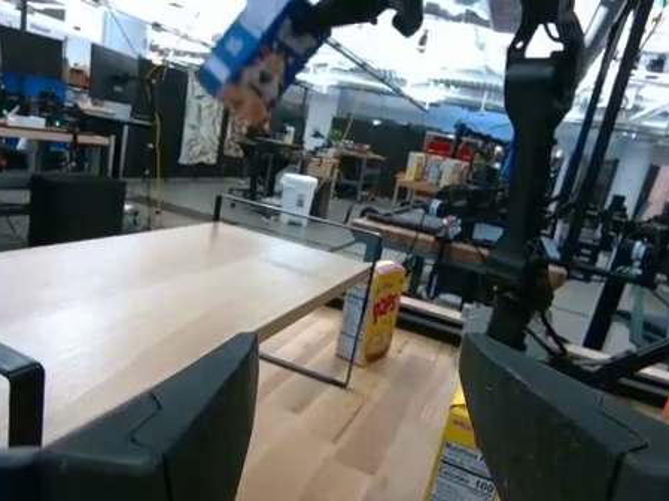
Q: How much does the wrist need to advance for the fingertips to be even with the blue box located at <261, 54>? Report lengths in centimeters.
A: 38.2 cm in the pointing direction.
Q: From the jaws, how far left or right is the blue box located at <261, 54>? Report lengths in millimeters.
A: 67 mm left, more or less.
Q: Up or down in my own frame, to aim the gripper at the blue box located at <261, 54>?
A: Shift up.
